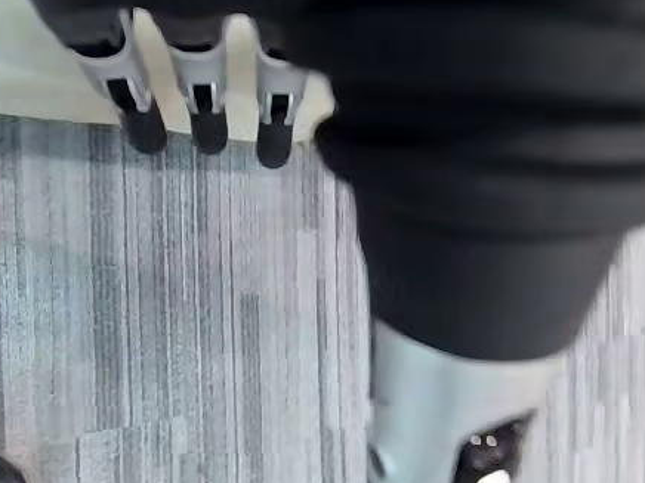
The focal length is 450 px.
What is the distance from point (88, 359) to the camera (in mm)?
523

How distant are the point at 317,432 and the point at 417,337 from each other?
2.217 feet

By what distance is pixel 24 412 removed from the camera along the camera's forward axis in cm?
48.7

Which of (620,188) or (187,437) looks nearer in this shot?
(620,188)

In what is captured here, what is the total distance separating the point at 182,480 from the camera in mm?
587

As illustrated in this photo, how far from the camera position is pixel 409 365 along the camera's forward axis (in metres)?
0.09

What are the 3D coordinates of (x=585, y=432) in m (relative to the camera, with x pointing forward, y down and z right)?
(1.024, 0.414, 0.562)

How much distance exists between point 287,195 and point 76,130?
29.4cm

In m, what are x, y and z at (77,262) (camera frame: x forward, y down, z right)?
(0.517, 0.025, -0.300)

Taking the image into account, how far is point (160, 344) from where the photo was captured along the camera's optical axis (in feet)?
1.87

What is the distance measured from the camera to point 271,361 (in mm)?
654

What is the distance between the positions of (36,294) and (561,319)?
56.4cm

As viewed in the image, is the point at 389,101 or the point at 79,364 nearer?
the point at 389,101

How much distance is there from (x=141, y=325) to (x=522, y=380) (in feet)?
1.81

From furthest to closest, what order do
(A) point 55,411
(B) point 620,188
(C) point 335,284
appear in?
(C) point 335,284
(A) point 55,411
(B) point 620,188

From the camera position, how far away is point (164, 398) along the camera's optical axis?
0.57m

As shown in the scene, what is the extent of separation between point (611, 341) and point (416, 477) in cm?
115.9

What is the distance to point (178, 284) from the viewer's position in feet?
1.91

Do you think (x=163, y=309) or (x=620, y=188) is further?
(x=163, y=309)

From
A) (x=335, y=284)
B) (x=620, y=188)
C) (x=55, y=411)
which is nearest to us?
(x=620, y=188)

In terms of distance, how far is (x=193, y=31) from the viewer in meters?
0.13

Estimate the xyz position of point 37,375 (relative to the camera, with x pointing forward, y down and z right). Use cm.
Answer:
(49.5, 16.1, -34.0)

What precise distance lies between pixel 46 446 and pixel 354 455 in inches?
18.21
